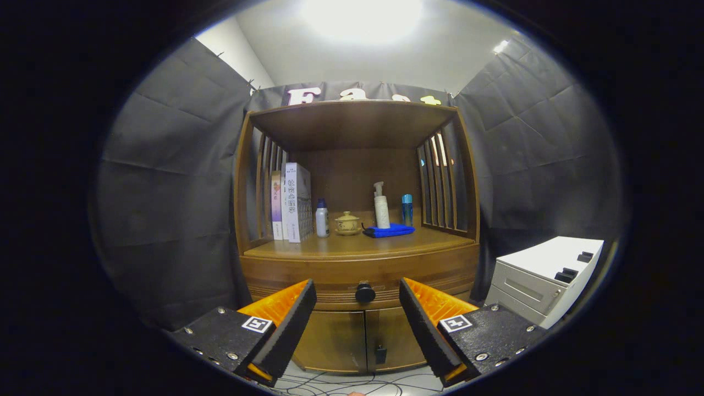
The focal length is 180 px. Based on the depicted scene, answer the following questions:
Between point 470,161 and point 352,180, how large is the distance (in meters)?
0.44

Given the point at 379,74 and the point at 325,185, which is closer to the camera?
the point at 325,185

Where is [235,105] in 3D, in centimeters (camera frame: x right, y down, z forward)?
(-90.9, -85.2, 90.2)

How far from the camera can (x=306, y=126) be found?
453mm

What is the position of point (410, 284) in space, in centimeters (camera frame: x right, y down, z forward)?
(4.4, 7.5, 13.0)

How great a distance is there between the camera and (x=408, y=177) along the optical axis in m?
0.69

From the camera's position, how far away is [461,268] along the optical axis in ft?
1.08

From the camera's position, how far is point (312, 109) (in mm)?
360

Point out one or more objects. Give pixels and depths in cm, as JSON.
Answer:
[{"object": "small lidded clay pot", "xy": [347, 223], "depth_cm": 55.1}, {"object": "white pump bottle", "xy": [381, 206], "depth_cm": 59.5}, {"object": "slim blue bottle", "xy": [407, 209], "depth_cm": 59.1}, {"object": "blue cap", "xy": [321, 203], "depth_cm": 54.4}, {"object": "folded blue cloth", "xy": [389, 231], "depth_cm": 50.9}, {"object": "wooden cabinet", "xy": [357, 264], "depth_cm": 32.4}]

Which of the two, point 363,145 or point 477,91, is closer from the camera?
point 363,145

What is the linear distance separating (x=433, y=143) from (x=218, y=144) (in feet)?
3.77

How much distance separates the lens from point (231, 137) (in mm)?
888

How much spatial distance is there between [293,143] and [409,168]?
45.7 centimetres

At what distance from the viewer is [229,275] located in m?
0.73

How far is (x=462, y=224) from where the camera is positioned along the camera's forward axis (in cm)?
43.5

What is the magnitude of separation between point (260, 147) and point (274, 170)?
3.99 inches

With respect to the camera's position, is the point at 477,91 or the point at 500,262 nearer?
the point at 500,262

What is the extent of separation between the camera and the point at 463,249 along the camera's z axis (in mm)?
333
